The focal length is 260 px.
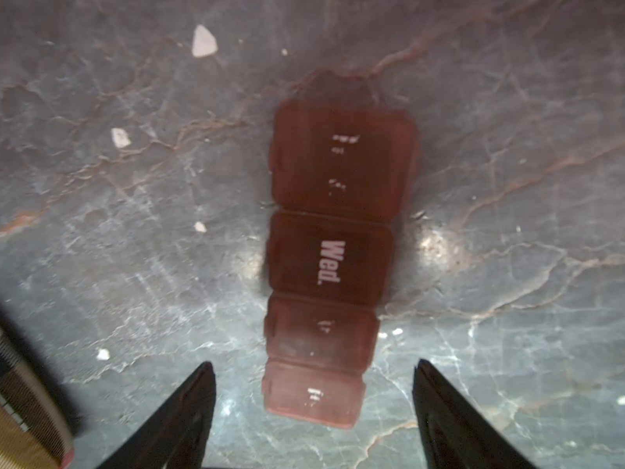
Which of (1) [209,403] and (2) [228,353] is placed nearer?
(1) [209,403]

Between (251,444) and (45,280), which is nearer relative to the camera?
(45,280)

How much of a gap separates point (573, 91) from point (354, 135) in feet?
0.232

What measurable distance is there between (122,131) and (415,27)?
11.0cm

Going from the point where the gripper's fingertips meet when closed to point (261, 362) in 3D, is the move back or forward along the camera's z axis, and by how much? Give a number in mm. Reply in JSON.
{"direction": "forward", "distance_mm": 40}

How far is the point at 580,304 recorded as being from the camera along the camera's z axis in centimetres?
10.3

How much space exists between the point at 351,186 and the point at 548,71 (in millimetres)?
69

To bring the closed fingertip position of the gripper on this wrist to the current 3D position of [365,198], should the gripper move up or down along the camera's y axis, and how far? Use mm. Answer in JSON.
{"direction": "up", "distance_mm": 58}

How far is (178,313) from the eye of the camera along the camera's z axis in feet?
0.428

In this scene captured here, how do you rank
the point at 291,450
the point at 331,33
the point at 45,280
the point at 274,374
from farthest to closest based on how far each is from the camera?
the point at 291,450 > the point at 45,280 > the point at 274,374 > the point at 331,33

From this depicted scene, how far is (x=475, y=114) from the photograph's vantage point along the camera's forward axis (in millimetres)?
84

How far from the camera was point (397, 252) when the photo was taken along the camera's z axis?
105mm

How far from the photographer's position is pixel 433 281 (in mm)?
108

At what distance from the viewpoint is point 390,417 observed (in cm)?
13.8

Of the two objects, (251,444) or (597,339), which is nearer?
(597,339)

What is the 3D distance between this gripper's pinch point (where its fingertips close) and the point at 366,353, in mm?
22

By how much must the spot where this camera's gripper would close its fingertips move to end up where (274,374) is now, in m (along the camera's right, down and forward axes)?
(-0.014, 0.004, 0.011)

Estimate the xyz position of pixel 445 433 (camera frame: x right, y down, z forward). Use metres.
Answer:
(0.038, 0.053, 0.076)

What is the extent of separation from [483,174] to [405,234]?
0.106 feet

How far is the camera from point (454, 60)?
0.080 m

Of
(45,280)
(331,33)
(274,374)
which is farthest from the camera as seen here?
(45,280)

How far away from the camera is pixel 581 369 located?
0.113 meters

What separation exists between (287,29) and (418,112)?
0.049 metres

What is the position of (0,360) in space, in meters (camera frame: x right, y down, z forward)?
(-0.163, 0.061, 0.138)

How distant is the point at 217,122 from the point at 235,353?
0.103 metres

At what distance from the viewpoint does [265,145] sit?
96mm

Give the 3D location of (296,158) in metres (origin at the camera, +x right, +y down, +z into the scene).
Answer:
(-0.004, -0.020, 0.074)
